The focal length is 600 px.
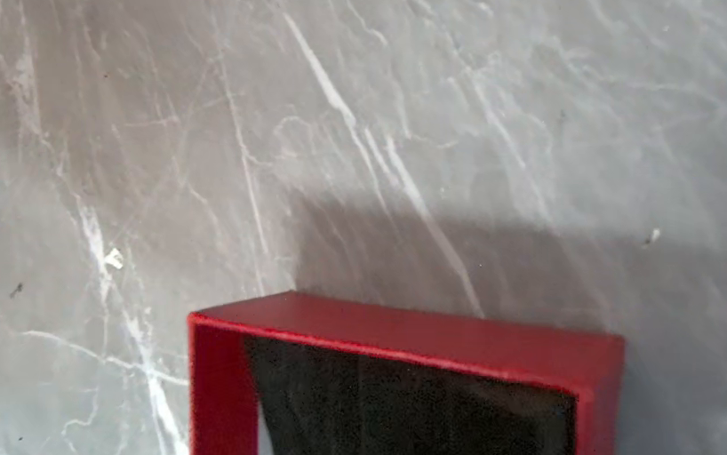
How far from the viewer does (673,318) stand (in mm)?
105

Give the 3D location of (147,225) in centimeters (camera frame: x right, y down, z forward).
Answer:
(-6.2, -0.1, 18.2)

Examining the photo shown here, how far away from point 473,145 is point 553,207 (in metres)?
0.02

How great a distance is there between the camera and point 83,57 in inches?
7.56

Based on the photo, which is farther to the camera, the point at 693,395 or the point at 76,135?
the point at 76,135

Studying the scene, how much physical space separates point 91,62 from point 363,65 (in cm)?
9.8

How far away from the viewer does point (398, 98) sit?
13.2 centimetres

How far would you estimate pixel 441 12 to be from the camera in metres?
0.12

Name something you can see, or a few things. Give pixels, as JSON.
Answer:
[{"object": "black insert", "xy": [416, 433]}]

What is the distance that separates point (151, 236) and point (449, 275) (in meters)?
0.10

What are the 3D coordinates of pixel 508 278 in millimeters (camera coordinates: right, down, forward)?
(31, 10, 121)

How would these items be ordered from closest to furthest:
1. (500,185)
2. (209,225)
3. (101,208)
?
(500,185) < (209,225) < (101,208)

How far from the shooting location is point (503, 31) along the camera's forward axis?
11.8 cm

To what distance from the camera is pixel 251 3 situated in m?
0.15

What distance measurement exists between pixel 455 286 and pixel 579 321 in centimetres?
2.7

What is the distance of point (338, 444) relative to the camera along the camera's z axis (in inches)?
5.01

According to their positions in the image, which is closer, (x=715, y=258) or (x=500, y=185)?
(x=715, y=258)

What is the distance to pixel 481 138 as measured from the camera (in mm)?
122
